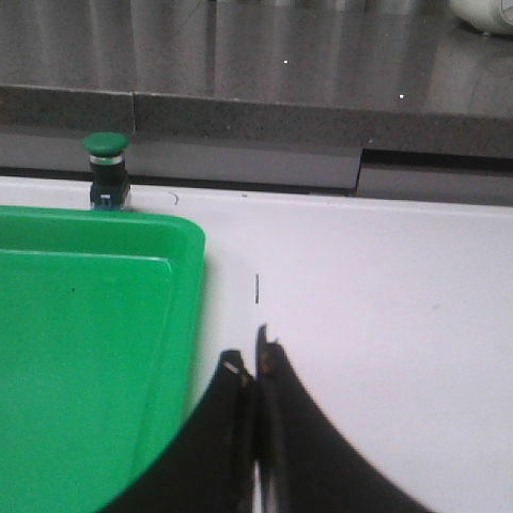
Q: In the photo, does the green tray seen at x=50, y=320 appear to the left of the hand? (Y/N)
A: Y.
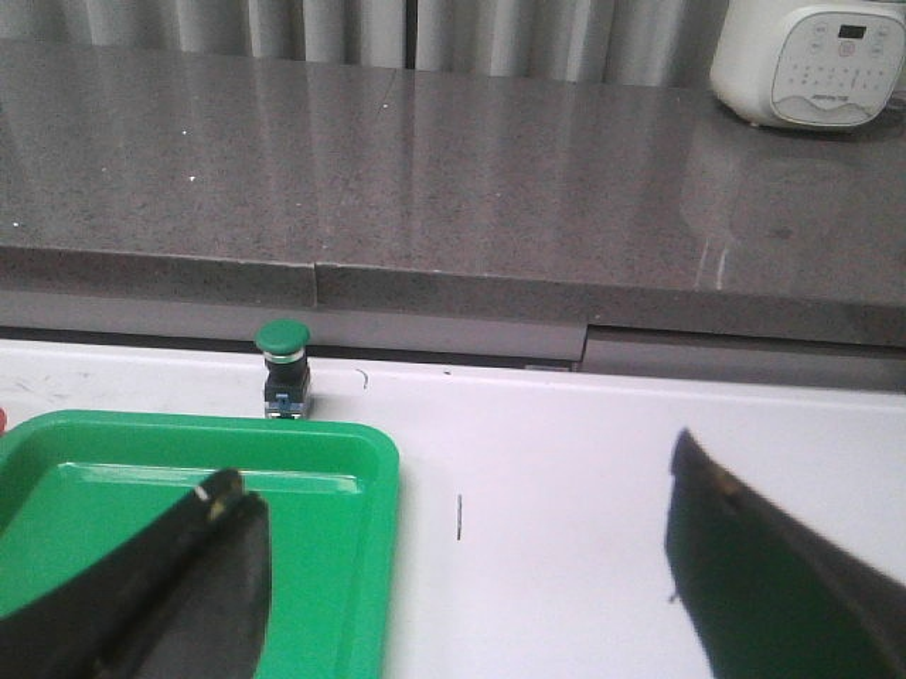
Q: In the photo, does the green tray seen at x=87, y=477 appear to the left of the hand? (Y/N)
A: Y.
